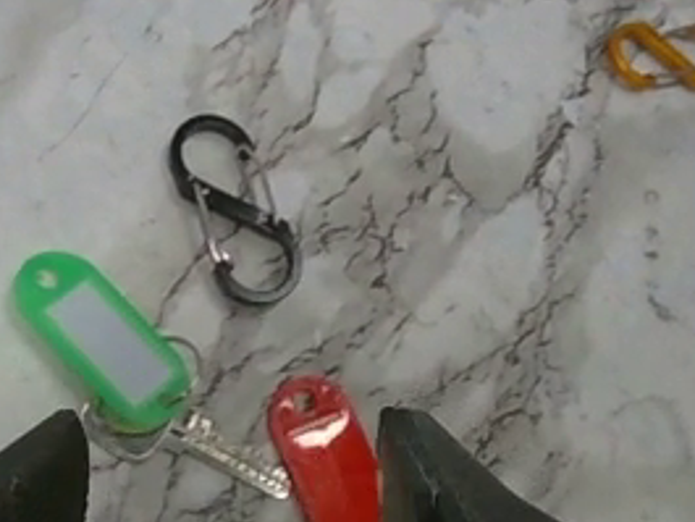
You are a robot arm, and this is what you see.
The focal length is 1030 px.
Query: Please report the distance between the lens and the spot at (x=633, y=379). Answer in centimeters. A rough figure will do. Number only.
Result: 30
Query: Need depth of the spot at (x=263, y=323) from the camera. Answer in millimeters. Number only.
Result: 255
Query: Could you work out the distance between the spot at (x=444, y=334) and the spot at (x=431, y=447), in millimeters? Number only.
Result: 154
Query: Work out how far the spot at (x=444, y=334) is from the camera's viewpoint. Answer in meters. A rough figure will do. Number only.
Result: 0.28
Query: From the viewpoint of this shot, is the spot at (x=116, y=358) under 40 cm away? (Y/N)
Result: Y
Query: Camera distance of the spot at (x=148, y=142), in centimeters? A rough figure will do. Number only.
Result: 26
